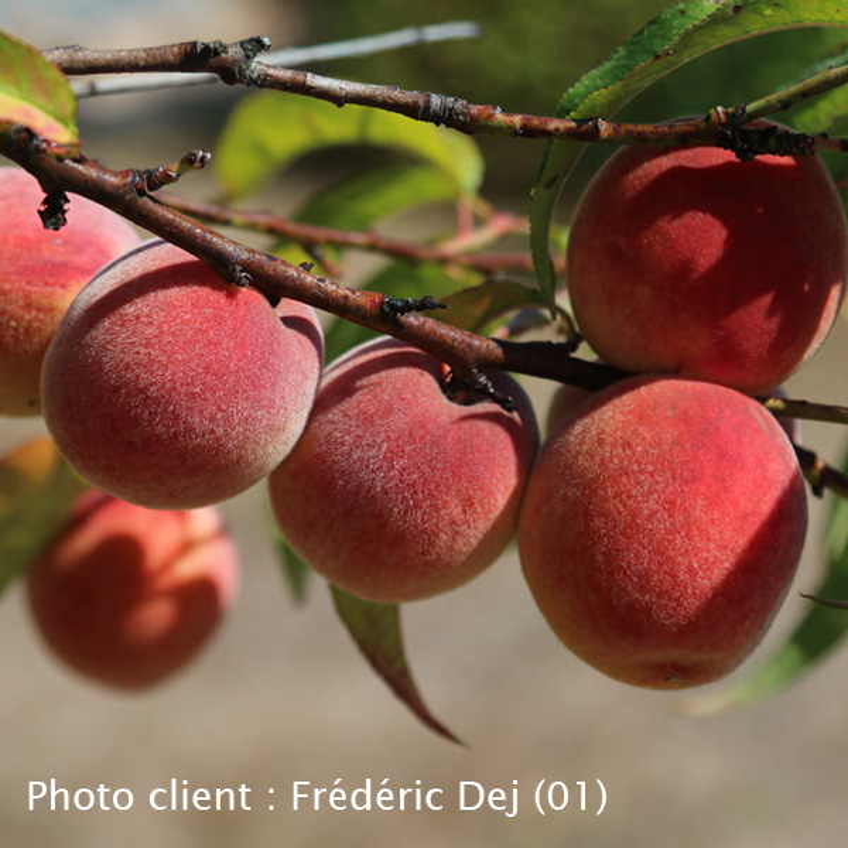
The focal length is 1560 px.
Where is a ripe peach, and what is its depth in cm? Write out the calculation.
Pixel: (663, 529)
Edge pixels: (629, 681), (694, 382)
Apparent span = √((694 − 629)² + (681 − 382)²) = 306 px
Actual span ≈ 6.2 cm
Distance from the camera = focal length × actual span / apparent span = 1560 × 6.2 / 306 = 31.6 cm
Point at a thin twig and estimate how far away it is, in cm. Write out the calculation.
Pixel: (277, 55)
Edge pixels: (74, 85), (477, 30)
Apparent span = √((477 − 74)² + (85 − 30)²) = 407 px
Actual span ≈ 10.6 cm
Distance from the camera = focal length × actual span / apparent span = 1560 × 10.6 / 407 = 40.6 cm
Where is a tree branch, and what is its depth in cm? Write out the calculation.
Pixel: (361, 238)
Edge pixels: (160, 198), (564, 269)
Apparent span = √((564 − 160)² + (269 − 198)²) = 410 px
Actual span ≈ 11.5 cm
Distance from the camera = focal length × actual span / apparent span = 1560 × 11.5 / 410 = 43.8 cm
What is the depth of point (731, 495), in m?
0.311
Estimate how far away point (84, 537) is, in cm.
46.8
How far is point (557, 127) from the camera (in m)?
0.308
